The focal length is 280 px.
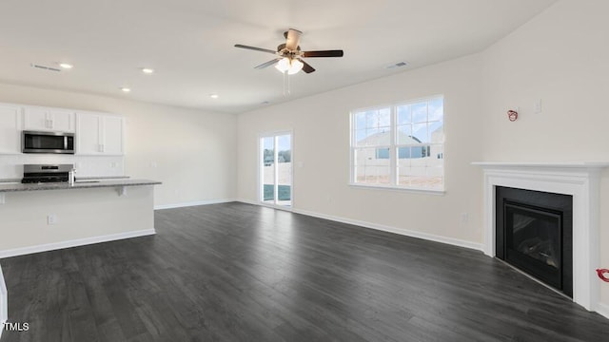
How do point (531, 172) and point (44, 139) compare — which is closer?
point (531, 172)

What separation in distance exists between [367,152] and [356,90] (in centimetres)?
122

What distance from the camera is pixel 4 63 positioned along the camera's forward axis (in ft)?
14.1

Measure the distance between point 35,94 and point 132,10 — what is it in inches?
184

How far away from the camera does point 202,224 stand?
18.1ft

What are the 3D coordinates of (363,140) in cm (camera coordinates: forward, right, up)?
(549, 113, 60)

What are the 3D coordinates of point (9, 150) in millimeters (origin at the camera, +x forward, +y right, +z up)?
(5211, -5433, 376)

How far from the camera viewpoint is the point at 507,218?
3.49 metres

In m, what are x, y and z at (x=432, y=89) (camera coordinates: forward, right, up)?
(4.40, 1.99, 1.26)

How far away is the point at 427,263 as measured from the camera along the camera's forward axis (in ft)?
11.2

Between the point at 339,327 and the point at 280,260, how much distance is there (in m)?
1.51

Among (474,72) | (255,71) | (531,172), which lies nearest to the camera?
(531,172)

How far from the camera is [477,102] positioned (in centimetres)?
396

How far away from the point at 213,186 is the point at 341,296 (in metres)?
6.57

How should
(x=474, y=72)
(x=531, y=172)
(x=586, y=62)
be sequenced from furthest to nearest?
1. (x=474, y=72)
2. (x=531, y=172)
3. (x=586, y=62)

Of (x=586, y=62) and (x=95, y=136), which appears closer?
(x=586, y=62)

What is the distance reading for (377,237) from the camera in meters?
4.58

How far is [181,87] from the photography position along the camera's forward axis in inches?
225

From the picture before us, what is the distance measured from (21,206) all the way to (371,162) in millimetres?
5319

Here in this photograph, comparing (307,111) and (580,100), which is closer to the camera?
(580,100)

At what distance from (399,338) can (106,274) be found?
306 cm

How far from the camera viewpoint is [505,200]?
3.50 meters

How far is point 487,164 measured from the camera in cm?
353
